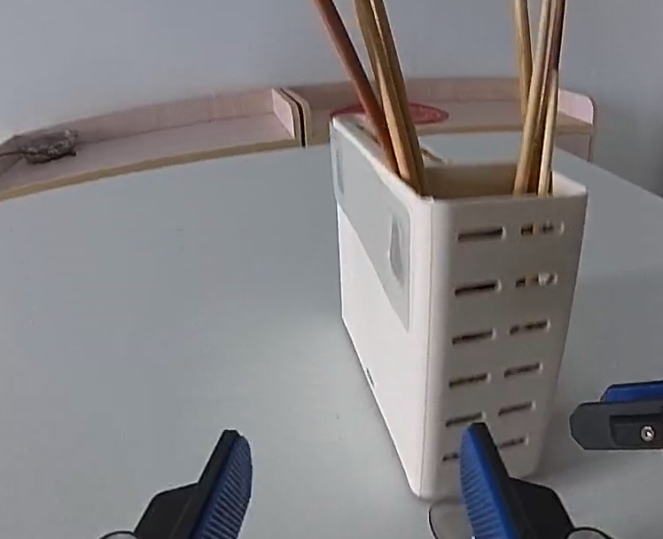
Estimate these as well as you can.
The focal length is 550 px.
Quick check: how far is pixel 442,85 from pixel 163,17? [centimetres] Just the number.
82.7
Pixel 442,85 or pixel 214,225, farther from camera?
pixel 442,85
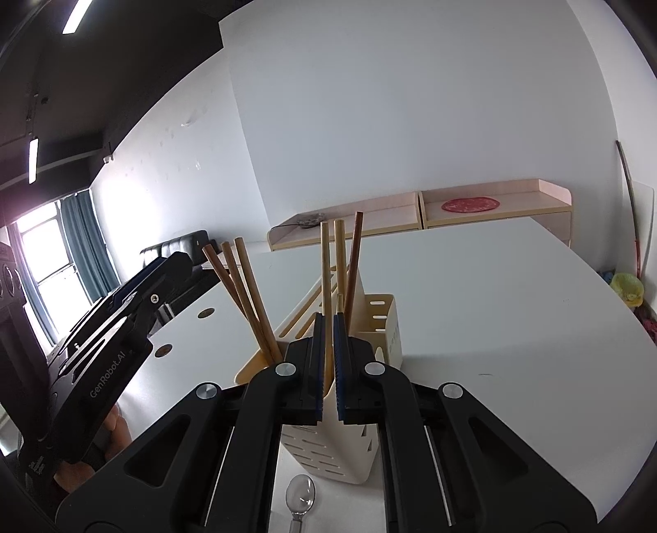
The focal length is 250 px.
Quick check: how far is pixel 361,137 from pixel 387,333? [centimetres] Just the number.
129.5
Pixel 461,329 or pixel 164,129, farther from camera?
pixel 164,129
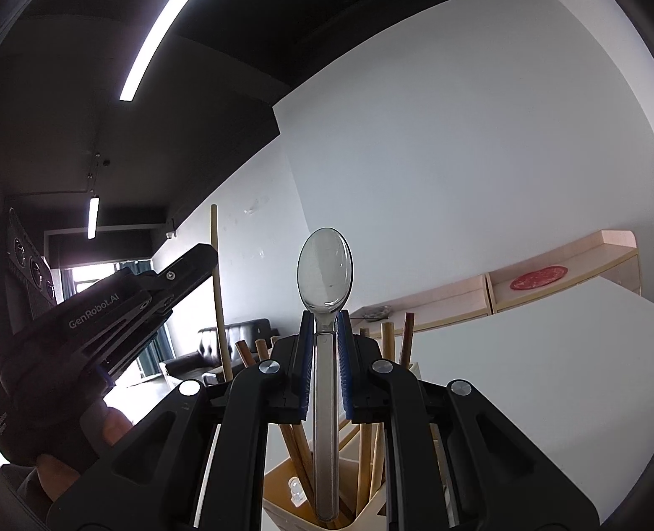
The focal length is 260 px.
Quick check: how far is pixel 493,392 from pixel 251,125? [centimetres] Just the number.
268.1
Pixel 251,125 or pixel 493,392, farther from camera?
pixel 251,125
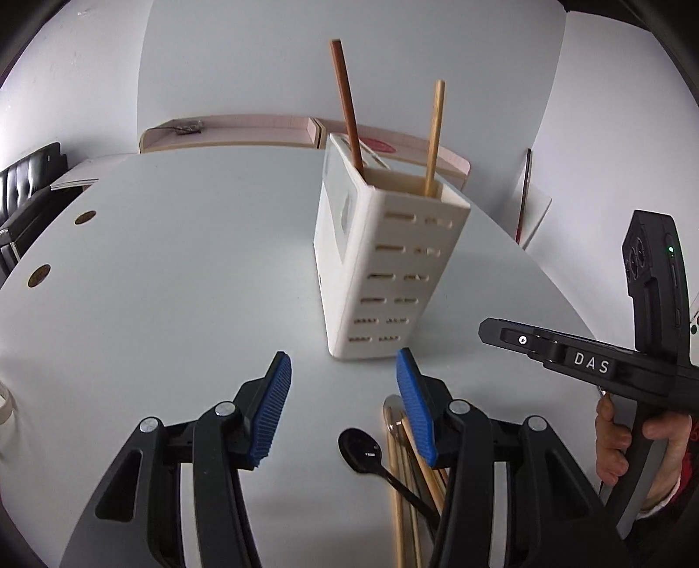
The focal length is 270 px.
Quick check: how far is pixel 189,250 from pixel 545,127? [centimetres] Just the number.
227.8
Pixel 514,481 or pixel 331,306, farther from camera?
pixel 331,306
